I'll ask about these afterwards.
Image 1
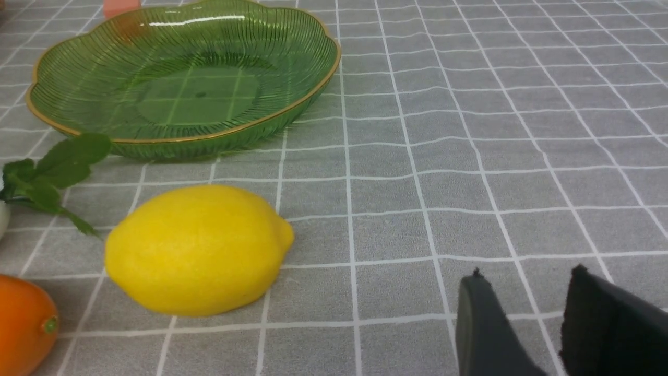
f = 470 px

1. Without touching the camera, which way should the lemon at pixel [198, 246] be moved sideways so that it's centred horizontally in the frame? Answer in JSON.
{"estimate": "right"}
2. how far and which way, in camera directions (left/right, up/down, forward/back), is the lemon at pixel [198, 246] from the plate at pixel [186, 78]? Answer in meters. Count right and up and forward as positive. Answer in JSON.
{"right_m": 0.079, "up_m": -0.132, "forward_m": -0.223}
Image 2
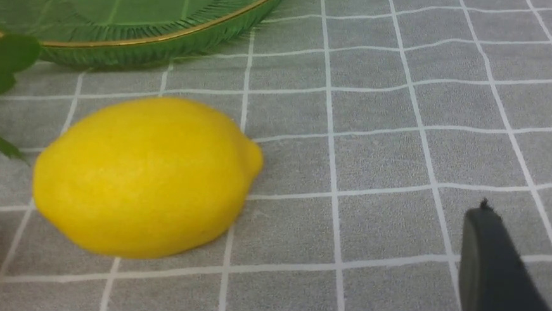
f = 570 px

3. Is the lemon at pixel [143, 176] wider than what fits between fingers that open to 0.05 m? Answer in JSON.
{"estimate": true}
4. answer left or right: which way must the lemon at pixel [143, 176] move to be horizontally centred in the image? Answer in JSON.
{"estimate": "right"}
